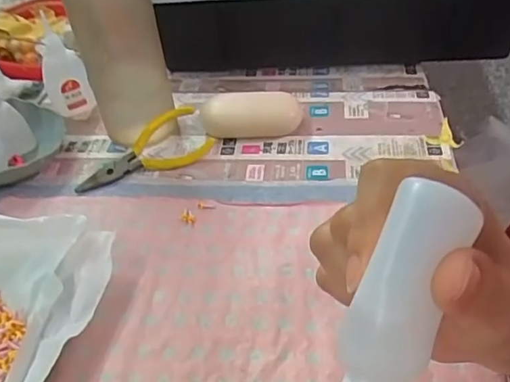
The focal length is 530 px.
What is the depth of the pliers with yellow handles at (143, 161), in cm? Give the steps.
Edges: (75, 190), (195, 110)
True size: about 13.2 cm
Size in pixels = sqrt((195 - 75)^2 + (190 - 110)^2) = 144 px
Distance from the camera = focal length * true size / size in pixels = 530 * 13.2 / 144 = 48.6 cm
